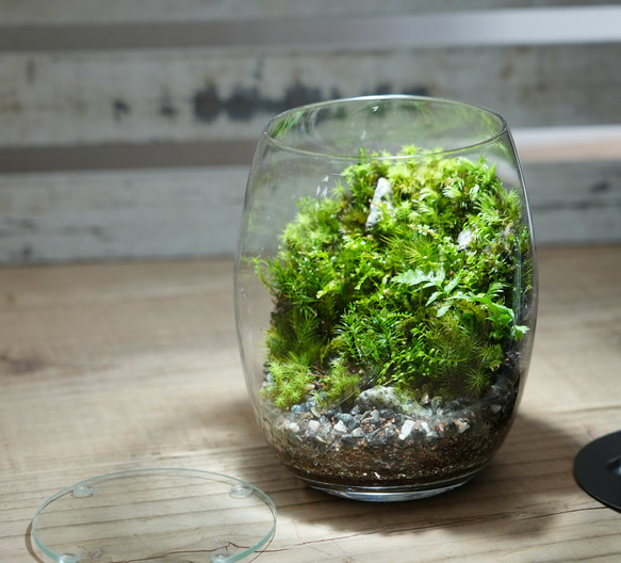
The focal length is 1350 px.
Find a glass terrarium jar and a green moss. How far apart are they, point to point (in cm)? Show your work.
Glass terrarium jar: pixel (386, 291), depth ≈ 49.5 cm
Green moss: pixel (398, 284), depth ≈ 49.3 cm
Gap across the image ≈ 0.5 cm
Depth gap = 49.5 − 49.3 = 0.2 cm
Total distance = √(gap across the image² + depth gap²) = √(0.5² + 0.2²) = 0.5 cm
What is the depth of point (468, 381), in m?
0.500
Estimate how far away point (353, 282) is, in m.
0.502
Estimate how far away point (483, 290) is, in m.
0.501
